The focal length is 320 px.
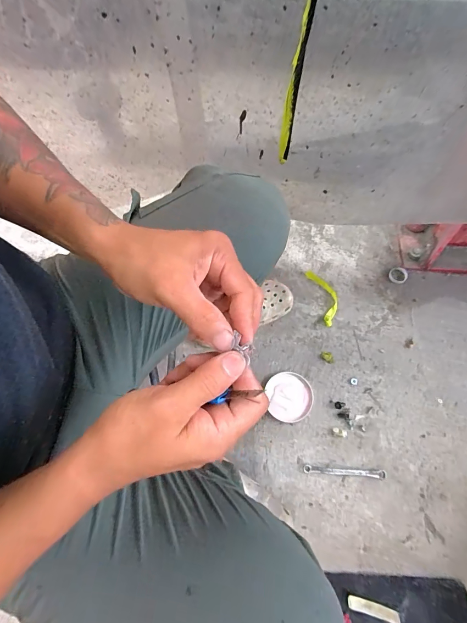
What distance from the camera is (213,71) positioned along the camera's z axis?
0.46 m

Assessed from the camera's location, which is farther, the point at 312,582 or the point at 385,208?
the point at 385,208

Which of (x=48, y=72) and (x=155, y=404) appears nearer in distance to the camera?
(x=155, y=404)

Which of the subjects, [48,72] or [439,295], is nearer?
[48,72]

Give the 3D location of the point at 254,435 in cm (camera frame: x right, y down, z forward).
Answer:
(4.5, 26.6, 67.9)

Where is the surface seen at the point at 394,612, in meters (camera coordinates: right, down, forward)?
(0.280, 0.523, 0.550)

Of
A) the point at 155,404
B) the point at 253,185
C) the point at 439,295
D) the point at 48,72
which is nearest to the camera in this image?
the point at 155,404

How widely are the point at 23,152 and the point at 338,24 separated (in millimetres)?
367

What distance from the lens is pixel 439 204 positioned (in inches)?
24.20

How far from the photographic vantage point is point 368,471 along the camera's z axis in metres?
0.65

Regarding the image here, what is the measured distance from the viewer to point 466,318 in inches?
30.42

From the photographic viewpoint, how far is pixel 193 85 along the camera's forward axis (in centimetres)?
48.9

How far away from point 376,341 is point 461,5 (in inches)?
23.03

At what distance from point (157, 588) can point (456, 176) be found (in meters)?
0.71

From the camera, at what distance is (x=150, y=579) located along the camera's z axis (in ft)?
0.78

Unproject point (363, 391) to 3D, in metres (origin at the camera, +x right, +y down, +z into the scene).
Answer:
(0.292, 0.181, 0.711)

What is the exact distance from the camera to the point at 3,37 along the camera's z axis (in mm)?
379

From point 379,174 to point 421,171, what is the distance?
0.07m

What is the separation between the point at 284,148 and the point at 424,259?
1.670ft

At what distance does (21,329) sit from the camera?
245mm

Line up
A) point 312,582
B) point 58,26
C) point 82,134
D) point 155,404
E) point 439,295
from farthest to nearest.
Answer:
1. point 439,295
2. point 82,134
3. point 58,26
4. point 312,582
5. point 155,404

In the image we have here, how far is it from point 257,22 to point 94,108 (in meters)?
0.26

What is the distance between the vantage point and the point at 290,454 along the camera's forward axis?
0.66 m
